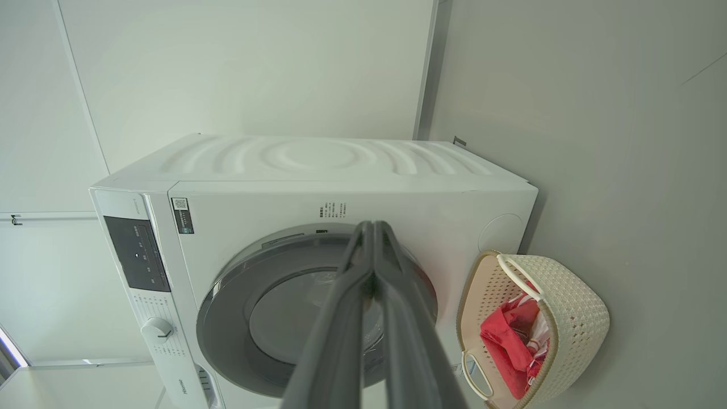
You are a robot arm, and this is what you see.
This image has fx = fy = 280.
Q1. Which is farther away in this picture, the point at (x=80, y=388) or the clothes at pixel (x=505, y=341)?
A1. point at (x=80, y=388)

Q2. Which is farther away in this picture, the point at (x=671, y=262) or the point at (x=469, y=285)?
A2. point at (x=469, y=285)

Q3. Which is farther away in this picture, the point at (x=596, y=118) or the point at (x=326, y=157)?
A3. point at (x=326, y=157)

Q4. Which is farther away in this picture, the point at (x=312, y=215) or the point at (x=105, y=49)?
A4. point at (x=105, y=49)

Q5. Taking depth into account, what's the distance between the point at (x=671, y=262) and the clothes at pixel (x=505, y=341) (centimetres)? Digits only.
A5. 24.5

